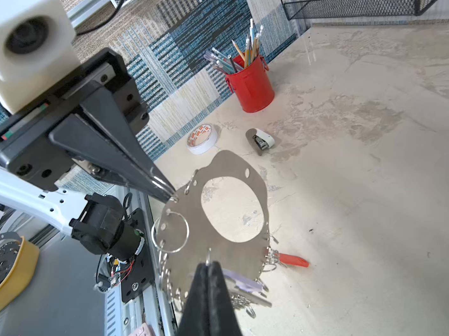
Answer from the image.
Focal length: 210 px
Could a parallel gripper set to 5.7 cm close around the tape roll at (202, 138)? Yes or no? No.
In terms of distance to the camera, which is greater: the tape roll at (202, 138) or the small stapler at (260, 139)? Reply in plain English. I think the tape roll.
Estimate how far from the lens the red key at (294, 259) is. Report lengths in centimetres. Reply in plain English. It's 29.5 cm away.
